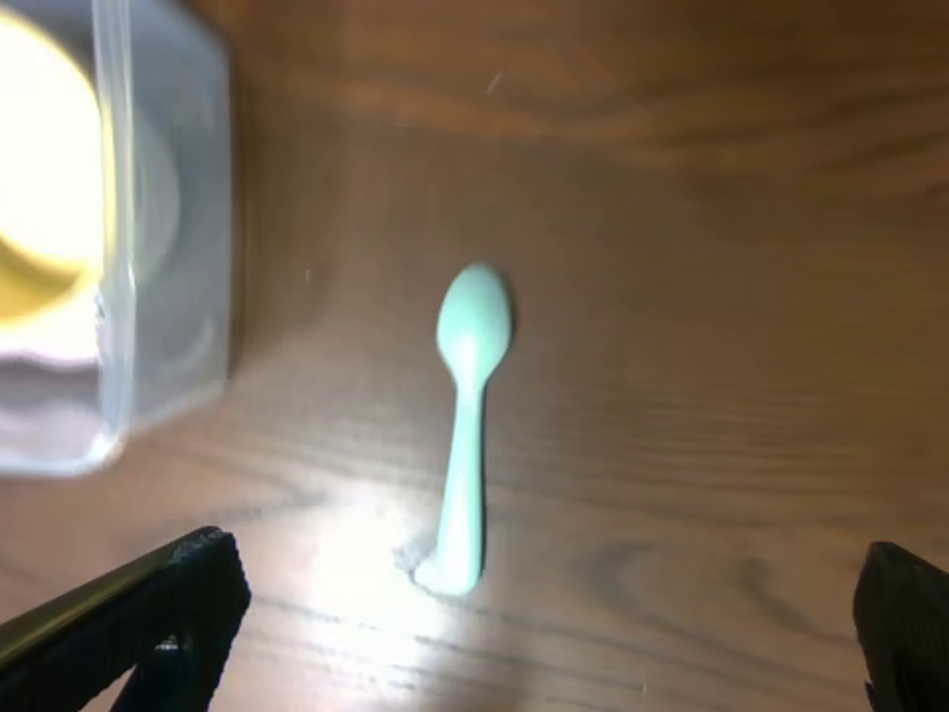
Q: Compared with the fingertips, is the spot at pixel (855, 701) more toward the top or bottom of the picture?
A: bottom
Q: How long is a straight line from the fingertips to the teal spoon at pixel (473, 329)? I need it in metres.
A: about 0.207 m
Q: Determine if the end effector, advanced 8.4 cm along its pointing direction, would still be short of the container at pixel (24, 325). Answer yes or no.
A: yes
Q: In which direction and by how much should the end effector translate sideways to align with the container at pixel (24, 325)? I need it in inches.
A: 8.0 in left
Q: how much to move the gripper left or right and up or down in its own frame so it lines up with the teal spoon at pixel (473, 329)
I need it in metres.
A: 0.032 m left and 0.041 m down
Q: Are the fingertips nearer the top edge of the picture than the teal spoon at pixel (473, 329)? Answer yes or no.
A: no
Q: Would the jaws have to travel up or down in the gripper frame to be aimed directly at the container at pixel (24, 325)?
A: down
